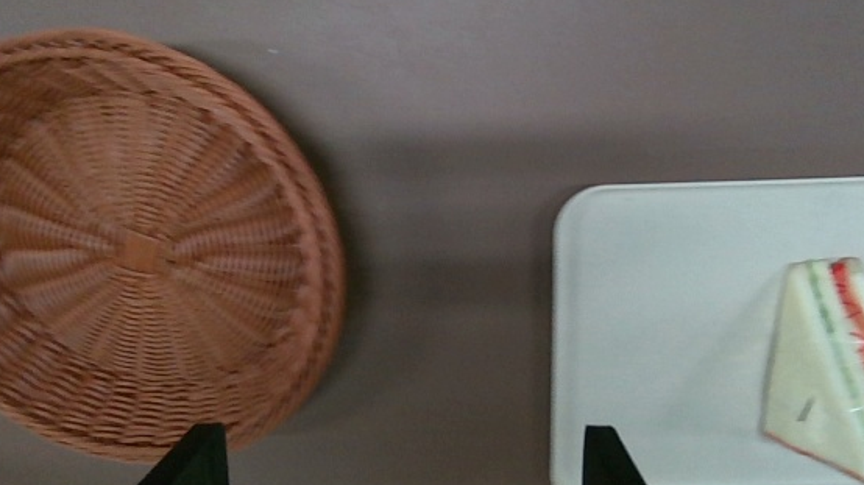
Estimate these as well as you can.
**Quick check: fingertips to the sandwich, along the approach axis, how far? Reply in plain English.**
About 212 mm.

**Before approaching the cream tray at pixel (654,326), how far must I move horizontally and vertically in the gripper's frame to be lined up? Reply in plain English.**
The gripper should go 161 mm right and 59 mm down.

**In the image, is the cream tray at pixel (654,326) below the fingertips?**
No.

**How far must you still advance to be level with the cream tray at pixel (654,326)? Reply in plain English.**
Something like 277 mm.

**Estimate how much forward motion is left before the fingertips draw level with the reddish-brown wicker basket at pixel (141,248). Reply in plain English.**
The reddish-brown wicker basket is 263 mm ahead.

